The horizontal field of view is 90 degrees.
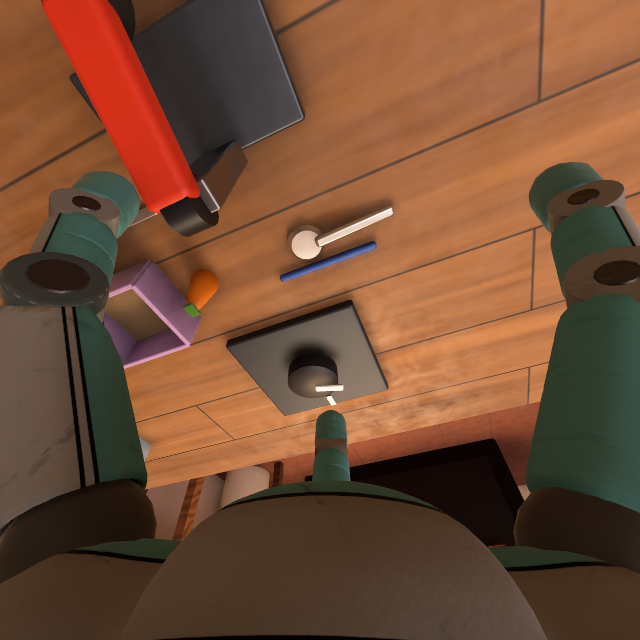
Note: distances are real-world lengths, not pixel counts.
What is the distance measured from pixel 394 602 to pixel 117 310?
44.7 cm

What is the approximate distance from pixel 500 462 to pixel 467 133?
2.265 m

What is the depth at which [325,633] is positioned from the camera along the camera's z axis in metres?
0.021

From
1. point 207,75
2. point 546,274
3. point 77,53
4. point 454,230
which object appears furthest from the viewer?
point 546,274

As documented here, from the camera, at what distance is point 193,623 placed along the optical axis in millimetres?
23

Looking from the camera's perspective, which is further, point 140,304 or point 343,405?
point 343,405

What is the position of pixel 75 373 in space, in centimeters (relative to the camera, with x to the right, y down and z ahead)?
(-5.1, 1.1, 6.6)

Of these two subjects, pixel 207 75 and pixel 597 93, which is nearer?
pixel 207 75

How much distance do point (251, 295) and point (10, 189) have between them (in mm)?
245

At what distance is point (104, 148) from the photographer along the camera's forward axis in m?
0.279

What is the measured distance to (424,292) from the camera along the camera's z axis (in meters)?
0.387

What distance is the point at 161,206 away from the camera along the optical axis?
0.169m

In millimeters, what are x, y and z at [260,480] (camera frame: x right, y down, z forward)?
(-426, 1148, 2263)

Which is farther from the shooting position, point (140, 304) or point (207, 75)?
point (140, 304)

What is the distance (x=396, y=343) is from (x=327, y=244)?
181 mm

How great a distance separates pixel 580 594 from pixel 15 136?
0.422m

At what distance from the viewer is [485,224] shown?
0.332m

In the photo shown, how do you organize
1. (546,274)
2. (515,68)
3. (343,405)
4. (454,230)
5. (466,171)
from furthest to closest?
1. (343,405)
2. (546,274)
3. (454,230)
4. (466,171)
5. (515,68)

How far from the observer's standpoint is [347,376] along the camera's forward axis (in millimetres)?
463

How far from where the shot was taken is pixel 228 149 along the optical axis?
229 mm

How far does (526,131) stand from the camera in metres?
0.277

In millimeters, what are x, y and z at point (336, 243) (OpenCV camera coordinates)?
(18, -83, 343)

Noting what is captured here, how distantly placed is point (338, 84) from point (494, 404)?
0.525 meters
